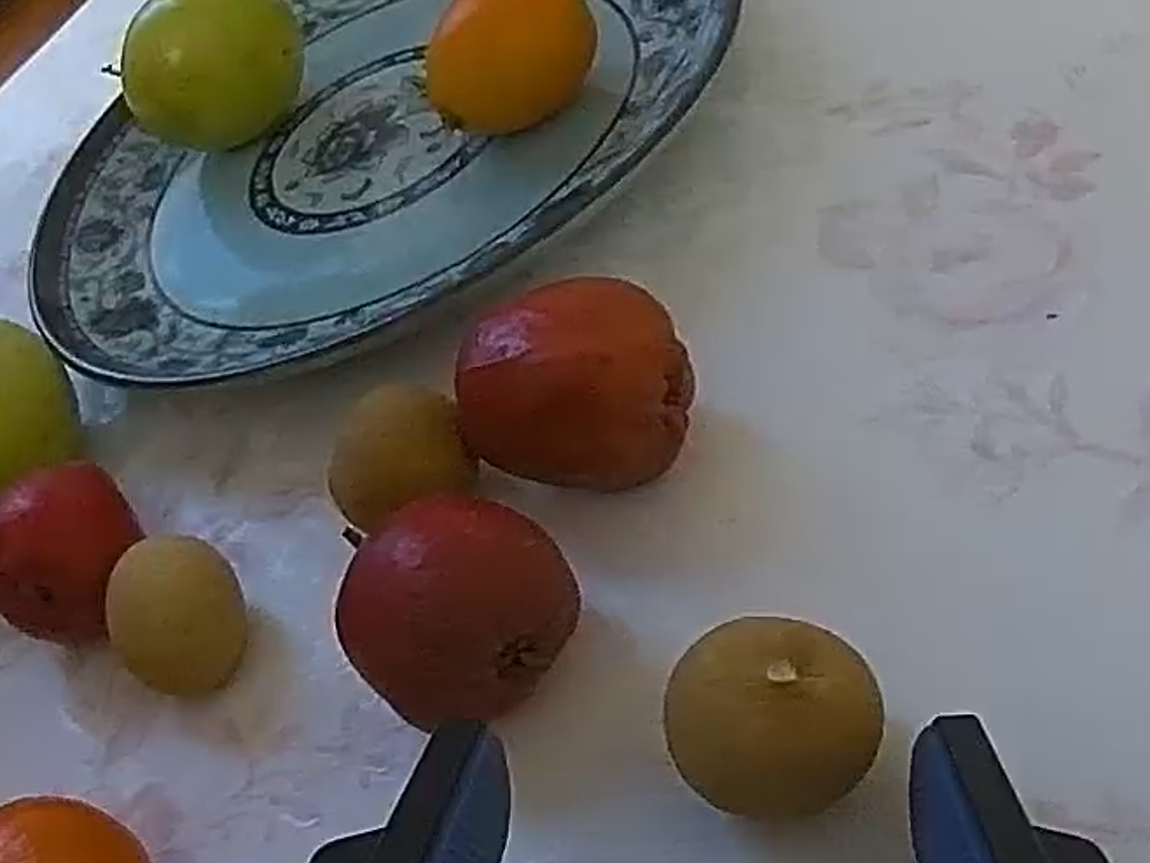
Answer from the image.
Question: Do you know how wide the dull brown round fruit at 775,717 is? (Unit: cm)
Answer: Roughly 2.5 centimetres.

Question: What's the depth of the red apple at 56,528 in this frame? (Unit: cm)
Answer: Depth: 15.4 centimetres.

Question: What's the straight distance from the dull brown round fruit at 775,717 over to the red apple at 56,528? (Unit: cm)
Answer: About 12.2 centimetres, straight-line.

